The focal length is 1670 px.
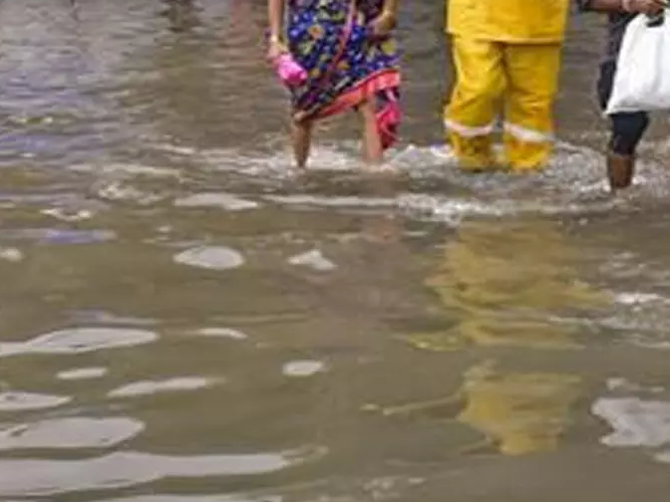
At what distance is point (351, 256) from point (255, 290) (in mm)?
554

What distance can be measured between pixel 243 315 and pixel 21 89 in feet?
18.1

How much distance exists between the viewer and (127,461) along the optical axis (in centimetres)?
397

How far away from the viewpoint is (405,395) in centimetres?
435

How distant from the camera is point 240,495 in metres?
3.75

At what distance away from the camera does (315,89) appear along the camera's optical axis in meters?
7.44

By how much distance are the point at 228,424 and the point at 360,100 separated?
11.4 ft

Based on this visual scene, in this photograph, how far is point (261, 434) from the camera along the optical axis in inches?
162

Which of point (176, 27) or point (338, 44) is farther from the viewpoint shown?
point (176, 27)

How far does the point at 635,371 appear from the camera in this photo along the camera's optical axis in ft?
14.6

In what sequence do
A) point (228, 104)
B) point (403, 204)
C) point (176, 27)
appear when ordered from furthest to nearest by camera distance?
point (176, 27) > point (228, 104) > point (403, 204)

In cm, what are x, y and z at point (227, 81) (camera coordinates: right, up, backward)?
(-66, 106, -1050)

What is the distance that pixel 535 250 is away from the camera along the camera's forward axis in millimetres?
5878

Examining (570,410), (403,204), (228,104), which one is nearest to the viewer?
(570,410)

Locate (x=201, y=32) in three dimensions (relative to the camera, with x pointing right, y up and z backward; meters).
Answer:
(-1.06, 1.75, -13.49)

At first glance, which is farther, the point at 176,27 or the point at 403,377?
the point at 176,27

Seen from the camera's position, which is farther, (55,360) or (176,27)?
(176,27)

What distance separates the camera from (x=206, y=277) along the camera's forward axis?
5.58 m

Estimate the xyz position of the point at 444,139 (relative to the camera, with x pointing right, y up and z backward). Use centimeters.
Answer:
(55, 56, -842)

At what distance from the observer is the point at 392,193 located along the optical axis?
6.97 m

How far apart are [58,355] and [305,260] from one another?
1.25 meters

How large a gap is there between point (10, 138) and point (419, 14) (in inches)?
280

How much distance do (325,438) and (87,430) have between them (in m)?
0.59
